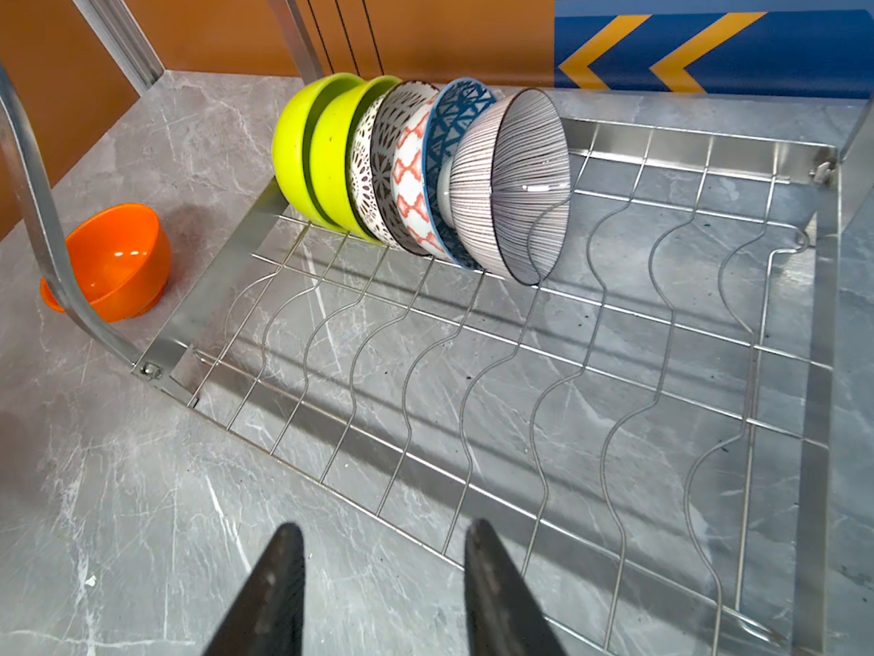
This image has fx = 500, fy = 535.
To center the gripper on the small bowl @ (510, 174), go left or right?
Right
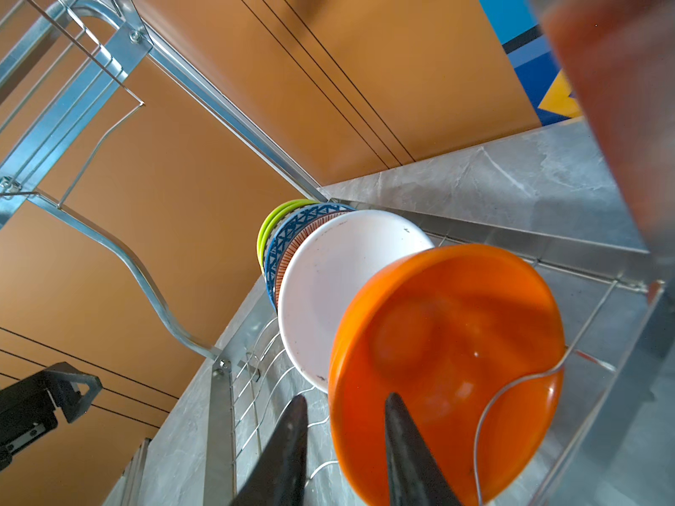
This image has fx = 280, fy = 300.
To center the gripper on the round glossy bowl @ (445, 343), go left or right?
Right
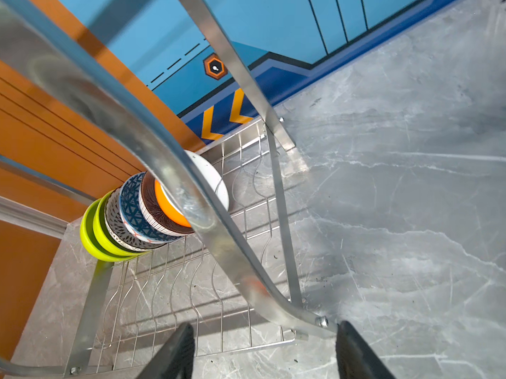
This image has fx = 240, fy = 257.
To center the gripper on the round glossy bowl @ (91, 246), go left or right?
Left
